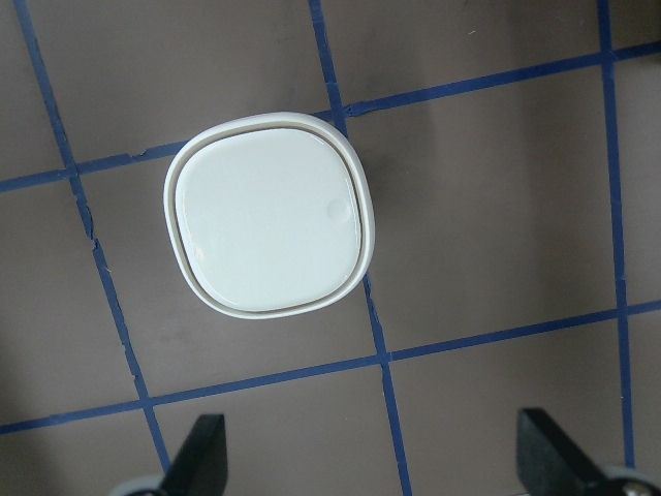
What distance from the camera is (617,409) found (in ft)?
1.610

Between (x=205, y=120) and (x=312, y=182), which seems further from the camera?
(x=205, y=120)

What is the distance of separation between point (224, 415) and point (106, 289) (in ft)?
0.561

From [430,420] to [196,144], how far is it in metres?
0.361

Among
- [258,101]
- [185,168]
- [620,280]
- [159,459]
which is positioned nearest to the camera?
[185,168]

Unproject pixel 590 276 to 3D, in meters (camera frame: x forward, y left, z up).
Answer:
(0.455, -0.242, -0.030)

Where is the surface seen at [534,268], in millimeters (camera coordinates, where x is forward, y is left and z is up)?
(453, -188, -22)

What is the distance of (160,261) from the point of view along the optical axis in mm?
446

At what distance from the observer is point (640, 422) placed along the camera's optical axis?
19.46 inches

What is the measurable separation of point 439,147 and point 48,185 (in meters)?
0.351

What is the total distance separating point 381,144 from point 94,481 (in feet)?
1.503

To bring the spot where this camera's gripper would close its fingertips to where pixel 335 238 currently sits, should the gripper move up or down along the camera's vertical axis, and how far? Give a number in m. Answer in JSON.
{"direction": "up", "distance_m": 0.064}

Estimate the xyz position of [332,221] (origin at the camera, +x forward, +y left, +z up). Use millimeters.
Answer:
(303, 3, 15)

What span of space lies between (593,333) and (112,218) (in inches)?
18.61

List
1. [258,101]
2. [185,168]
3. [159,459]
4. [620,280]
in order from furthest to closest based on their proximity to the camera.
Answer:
1. [159,459]
2. [620,280]
3. [258,101]
4. [185,168]

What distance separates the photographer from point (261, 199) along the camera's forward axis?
0.980ft

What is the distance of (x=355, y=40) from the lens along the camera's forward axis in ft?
1.319

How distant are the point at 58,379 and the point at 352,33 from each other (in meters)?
0.433

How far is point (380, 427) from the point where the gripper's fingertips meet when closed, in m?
0.358

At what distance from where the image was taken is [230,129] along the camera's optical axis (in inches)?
11.46

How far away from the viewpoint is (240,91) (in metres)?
0.411

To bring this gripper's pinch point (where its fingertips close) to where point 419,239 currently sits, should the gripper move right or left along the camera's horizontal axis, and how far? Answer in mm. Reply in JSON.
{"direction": "right", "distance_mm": 67}

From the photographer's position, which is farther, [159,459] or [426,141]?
[159,459]

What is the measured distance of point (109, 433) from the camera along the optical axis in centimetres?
49.0

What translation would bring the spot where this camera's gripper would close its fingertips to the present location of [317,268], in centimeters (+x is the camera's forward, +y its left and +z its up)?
(15.0, 2.3, 4.5)

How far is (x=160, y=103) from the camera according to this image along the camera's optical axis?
41.2cm
